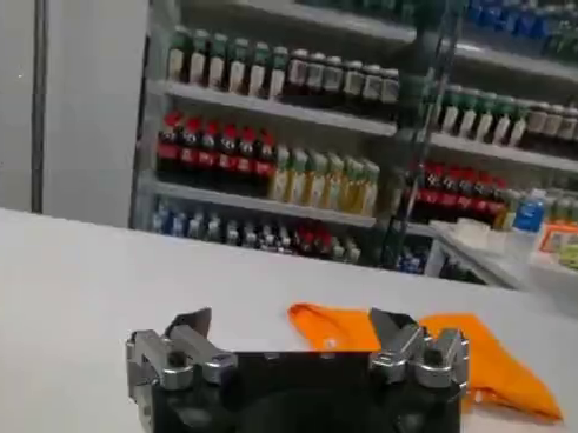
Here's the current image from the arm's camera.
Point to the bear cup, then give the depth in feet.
Bear cup not visible
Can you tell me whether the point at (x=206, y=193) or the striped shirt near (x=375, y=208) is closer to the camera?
Not in view
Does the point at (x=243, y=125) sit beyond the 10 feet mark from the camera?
No
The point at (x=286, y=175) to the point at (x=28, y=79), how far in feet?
4.6
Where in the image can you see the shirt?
(x=479, y=358)
